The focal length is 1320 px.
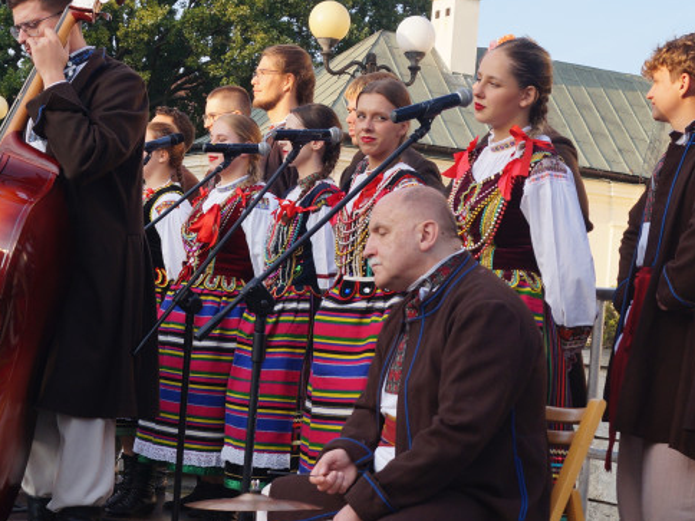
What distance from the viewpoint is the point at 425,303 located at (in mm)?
3568

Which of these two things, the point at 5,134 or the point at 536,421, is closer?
the point at 536,421

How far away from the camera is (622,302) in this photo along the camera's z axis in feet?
15.3

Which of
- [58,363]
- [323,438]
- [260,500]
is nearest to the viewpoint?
[260,500]

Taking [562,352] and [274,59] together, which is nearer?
[562,352]

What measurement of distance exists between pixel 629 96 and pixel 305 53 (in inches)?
1131

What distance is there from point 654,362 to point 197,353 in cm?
264

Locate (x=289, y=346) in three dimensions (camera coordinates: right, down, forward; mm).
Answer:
(-260, 386, 5908)

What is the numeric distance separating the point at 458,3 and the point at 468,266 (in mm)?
27138

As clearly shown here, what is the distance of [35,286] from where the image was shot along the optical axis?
420 centimetres

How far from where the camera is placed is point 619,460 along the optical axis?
14.8 feet

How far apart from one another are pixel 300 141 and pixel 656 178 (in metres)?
1.21

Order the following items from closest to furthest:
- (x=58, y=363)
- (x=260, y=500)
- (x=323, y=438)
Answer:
1. (x=260, y=500)
2. (x=58, y=363)
3. (x=323, y=438)

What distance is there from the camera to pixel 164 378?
6313 millimetres

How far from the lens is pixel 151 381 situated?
15.7ft

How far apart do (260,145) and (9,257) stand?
51.0 inches

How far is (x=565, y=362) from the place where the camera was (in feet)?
14.4

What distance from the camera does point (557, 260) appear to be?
4.26m

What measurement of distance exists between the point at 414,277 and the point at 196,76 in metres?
23.3

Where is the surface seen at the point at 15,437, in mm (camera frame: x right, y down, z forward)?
(-1071, 568, 4202)

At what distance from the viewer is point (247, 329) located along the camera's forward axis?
19.8ft

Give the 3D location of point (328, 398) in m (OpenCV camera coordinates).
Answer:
(-0.08, 0.55, 5.23)

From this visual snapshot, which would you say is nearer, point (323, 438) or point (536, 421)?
point (536, 421)
